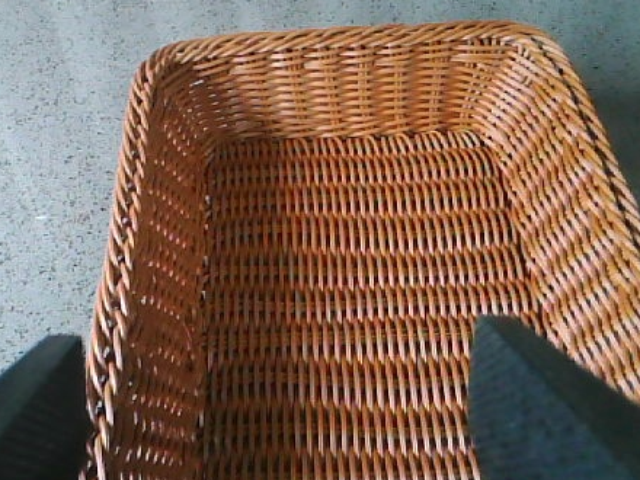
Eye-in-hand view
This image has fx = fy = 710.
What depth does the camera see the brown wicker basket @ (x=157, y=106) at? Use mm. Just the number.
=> 393
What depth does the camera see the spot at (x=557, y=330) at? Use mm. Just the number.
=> 356
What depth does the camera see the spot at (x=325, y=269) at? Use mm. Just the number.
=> 384
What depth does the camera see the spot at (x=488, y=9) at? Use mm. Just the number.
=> 539
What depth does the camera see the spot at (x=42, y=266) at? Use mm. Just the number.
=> 397
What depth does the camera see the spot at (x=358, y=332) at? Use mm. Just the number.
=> 362
